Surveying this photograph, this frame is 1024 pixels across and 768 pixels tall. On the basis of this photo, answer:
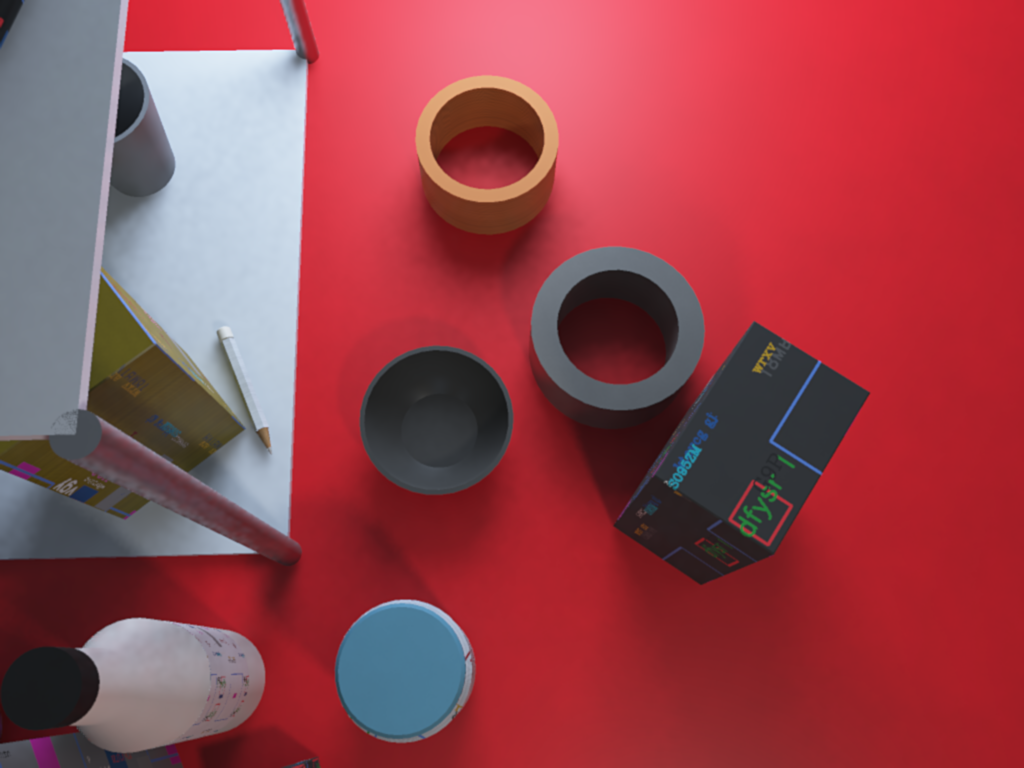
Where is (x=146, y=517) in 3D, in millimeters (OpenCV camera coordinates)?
(-229, 84, 603)

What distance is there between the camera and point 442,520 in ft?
2.00

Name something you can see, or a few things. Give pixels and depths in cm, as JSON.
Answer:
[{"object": "pencil", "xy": [244, 385], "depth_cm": 61.9}]

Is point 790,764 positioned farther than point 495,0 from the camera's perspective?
No

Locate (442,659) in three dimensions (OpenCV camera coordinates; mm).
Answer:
(-35, 138, 482)

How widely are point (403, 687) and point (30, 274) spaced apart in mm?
269

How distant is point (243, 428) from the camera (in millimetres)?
616

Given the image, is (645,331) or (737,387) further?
(645,331)

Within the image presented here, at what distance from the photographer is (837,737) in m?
0.58

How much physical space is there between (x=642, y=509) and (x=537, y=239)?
22.8cm

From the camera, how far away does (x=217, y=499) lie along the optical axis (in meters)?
0.42

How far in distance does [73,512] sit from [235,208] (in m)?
0.23

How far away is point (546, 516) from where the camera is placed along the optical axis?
0.61 meters

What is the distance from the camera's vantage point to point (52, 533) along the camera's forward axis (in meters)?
0.60

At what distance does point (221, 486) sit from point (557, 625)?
22.8 cm

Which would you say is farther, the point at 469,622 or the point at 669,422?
the point at 669,422

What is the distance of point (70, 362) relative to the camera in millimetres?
306

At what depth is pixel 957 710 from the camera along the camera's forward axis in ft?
1.91
